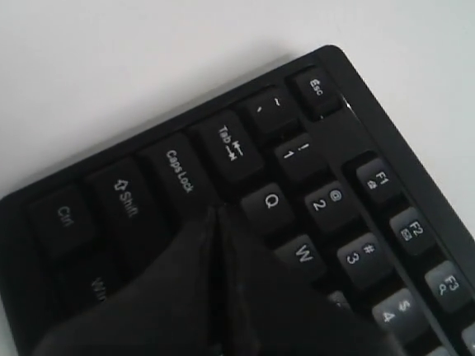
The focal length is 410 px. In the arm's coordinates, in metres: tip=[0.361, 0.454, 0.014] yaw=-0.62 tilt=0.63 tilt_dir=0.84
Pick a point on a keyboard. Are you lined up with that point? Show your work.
Keyboard: at (298, 147)
Spot straight below the gripper: (207, 255)
Error right in the picture ≈ 0.028 m
Error up in the picture ≈ 0.036 m
Picture right, in the arm's axes = (cos(yaw), sin(yaw)) = (cos(-0.62), sin(-0.62)) = (0.814, -0.581)
Picture up, in the arm's axes = (-sin(yaw), cos(yaw)) = (0.581, 0.814)
Move = error right · picture right + error up · picture up = 0.028 · (0.814, -0.581) + 0.036 · (0.581, 0.814) = (0.044, 0.013) m
Goal = tip + move = (0.361, 0.454) + (0.044, 0.013) = (0.405, 0.467) m
Distance to move = √(0.044² + 0.013²) = 0.046 m
Lined up (within 0.02 m)? 0.046 ≥ 0.02, so no
